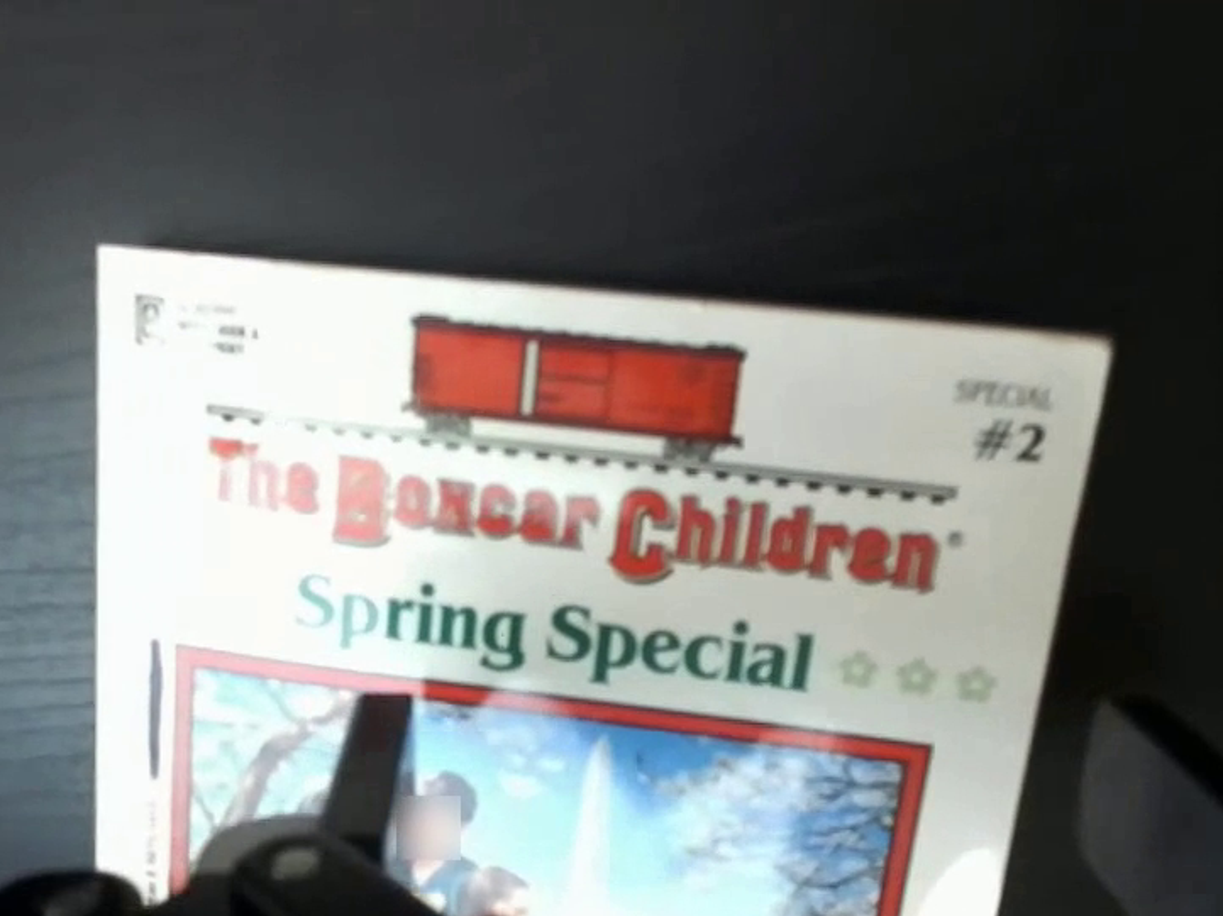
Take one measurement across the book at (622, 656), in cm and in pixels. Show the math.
Actual span ~ 14.1 cm
Edge pixels: (98, 609), (1038, 694)
Span in the image = sqrt((1038 - 98)**2 + (694 - 609)**2) = 944 px
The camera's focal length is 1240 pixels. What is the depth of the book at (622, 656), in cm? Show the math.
Depth = focal length * actual span / span in the image = 1240 * 14.1 / 944 = 18.5 cm
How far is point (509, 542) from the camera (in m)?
0.181
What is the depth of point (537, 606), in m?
0.183
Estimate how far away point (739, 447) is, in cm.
17.3
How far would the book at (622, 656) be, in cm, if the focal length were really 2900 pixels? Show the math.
Depth = focal length * actual span / span in the image = 2900 * 14.1 / 944 = 43.3 cm
